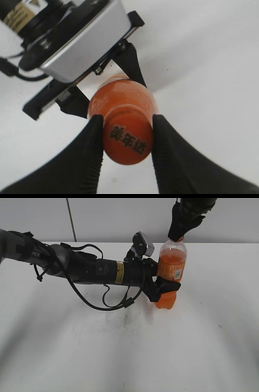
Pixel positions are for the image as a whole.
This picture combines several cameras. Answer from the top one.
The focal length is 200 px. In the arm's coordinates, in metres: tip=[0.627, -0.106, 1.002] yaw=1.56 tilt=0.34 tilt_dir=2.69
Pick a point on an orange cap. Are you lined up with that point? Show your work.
Orange cap: pixel (127, 140)
Spot straight below the gripper: (128, 131)
Offset right in the picture ≈ -0.003 m
Offset up in the picture ≈ 0.000 m
Picture right, in the arm's axes = (cos(yaw), sin(yaw)) = (cos(1.56), sin(1.56)) = (0.011, 1.000)
Picture up, in the arm's axes = (-sin(yaw), cos(yaw)) = (-1.000, 0.011)
Move = offset right · picture right + offset up · picture up = -0.003 · (0.011, 1.000) + 0.000 · (-1.000, 0.011) = (0.000, -0.003) m
New position = tip + move = (0.627, -0.106) + (0.000, -0.003) = (0.627, -0.109) m
Distance to move = √(0.000² + (-0.003)²) = 0.003 m
Lined up (within 0.02 m)? 0.003 < 0.02, so yes
